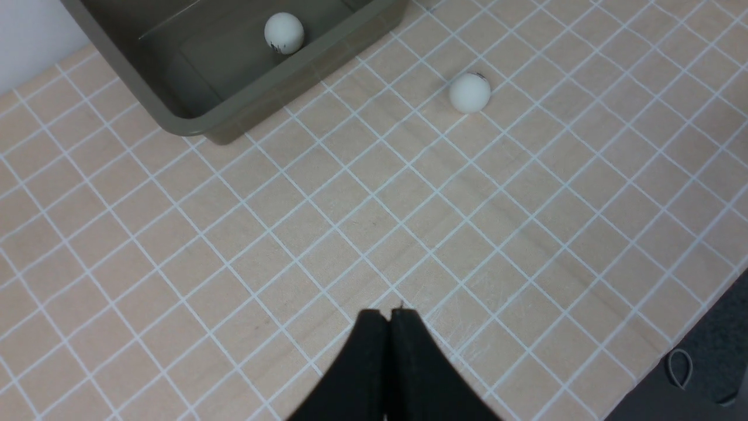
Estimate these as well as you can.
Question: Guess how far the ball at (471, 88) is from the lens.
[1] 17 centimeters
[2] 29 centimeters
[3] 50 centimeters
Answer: 3

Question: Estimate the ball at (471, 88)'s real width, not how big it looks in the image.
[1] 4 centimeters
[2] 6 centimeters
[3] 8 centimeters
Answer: 1

